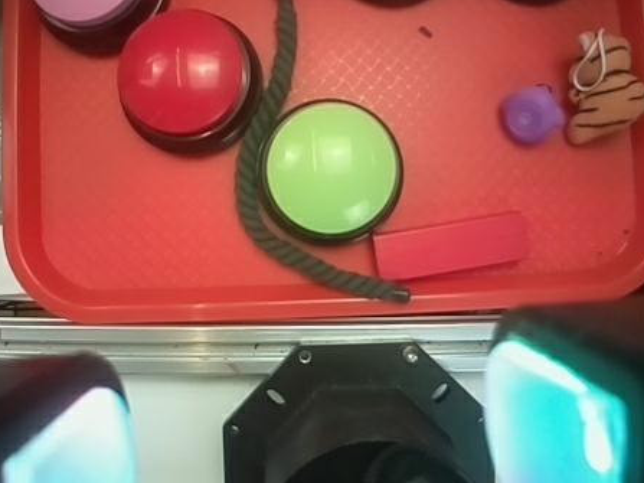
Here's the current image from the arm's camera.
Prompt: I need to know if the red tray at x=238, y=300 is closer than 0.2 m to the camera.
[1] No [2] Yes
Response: 1

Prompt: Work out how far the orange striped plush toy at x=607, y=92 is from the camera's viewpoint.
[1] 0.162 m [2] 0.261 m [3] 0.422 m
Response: 2

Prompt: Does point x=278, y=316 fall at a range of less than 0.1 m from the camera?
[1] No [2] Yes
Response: 1

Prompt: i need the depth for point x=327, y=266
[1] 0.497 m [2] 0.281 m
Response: 2

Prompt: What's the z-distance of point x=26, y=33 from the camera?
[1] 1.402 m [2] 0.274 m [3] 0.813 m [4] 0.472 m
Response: 2

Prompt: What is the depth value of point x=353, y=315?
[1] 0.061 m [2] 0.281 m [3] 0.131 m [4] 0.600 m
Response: 2

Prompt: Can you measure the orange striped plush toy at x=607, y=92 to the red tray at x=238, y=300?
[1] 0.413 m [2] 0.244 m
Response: 2

